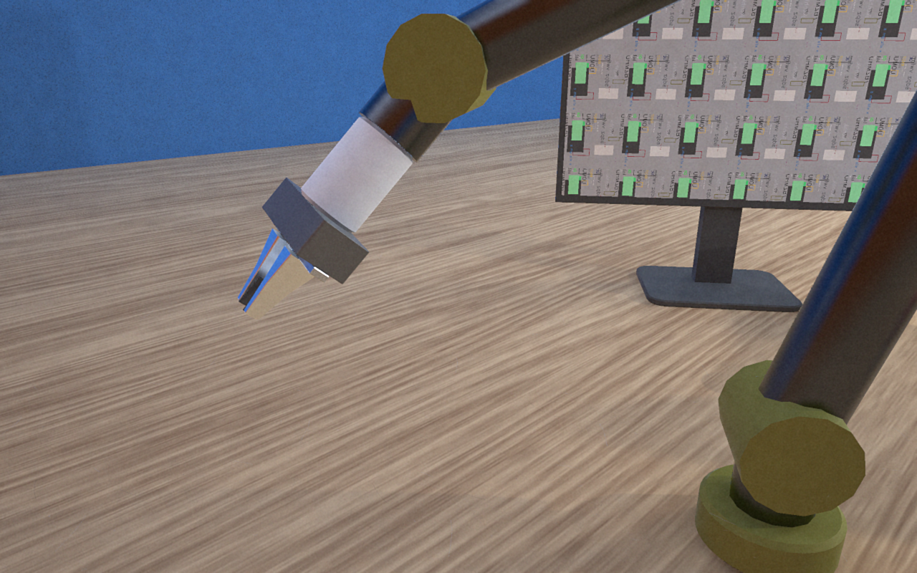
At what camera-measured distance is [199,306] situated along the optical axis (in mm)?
945

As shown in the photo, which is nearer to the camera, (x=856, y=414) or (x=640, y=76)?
(x=856, y=414)

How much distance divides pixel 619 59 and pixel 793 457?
657 millimetres

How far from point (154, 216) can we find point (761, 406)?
1.368 m

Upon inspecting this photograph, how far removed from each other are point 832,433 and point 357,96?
2.557 m

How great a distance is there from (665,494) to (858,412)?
0.275 metres

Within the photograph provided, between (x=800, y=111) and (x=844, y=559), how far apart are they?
2.152 feet

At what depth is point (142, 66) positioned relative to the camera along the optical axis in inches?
83.45

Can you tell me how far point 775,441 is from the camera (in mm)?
425

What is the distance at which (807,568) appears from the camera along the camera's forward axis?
0.444 metres

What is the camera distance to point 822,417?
0.416 meters

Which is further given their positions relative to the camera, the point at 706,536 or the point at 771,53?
the point at 771,53

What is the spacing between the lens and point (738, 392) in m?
0.479

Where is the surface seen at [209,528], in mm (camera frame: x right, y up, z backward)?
(-193, -188, -504)

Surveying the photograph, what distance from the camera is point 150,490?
54.8 centimetres

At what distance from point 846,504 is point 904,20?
68.1 centimetres

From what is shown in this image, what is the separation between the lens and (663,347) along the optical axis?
821mm

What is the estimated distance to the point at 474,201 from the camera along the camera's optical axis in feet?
5.310

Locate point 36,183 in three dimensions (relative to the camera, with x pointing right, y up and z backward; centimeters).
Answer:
(-117.6, 28.6, -181.1)

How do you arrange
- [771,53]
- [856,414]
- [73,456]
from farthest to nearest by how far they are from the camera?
[771,53] > [856,414] > [73,456]

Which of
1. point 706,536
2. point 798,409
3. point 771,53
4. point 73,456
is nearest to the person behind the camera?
point 798,409

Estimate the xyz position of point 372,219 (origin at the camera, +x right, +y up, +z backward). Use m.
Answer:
(-0.190, 0.148, -1.440)
